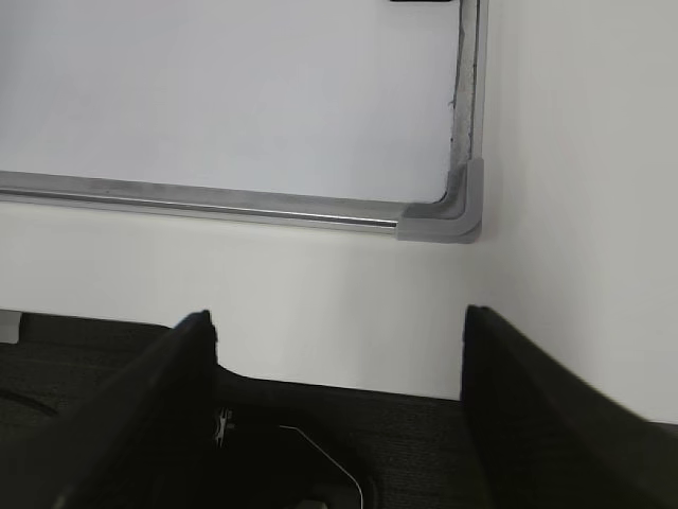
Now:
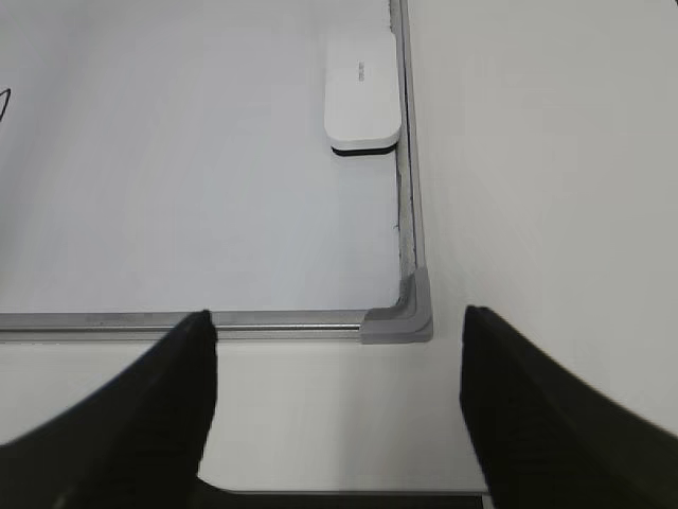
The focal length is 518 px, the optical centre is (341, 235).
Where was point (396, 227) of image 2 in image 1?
[451, 103]
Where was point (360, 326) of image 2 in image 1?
[397, 222]
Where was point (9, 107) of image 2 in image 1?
out of view
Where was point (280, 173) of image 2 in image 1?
[313, 18]
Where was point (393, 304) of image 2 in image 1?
[438, 199]
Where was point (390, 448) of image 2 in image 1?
[418, 356]
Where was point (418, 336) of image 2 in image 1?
[463, 239]
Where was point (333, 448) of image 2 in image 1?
[356, 349]
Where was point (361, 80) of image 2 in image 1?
out of view
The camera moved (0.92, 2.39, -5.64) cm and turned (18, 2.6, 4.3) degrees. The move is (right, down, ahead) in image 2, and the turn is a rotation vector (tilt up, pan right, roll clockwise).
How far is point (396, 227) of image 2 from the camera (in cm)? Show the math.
Match in image 1: (451, 103)
Lens distortion: small
With the camera's turn undone = (451, 103) rotated by (-18, -2.6, -4.3) degrees = (420, 262)
Disparity in y = 262 − 227 = 35 px
Pixels from centre = 262 − 235 = 27 px
Depth = (focal length × move down − pixels from centre × move ahead) / disparity = (518 × 2.39 − 27 × (-5.64)) / 35 = (1238.02 − (-152.28)) / 35 = 1390.3 / 35 = 39.7 cm
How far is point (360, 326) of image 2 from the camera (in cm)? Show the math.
Match in image 1: (397, 222)
Lens distortion: small
With the camera's turn undone = (397, 222) rotated by (-18, -2.6, -4.3) degrees = (380, 385)
Disparity in y = 385 − 326 = 59 px
Pixels from centre = 385 − 235 = 150 px
Depth = (focal length × move down − pixels from centre × move ahead) / disparity = (518 × 2.39 − 150 × (-5.64)) / 59 = (1238.02 − (-846)) / 59 = 2084.02 / 59 = 35.3 cm
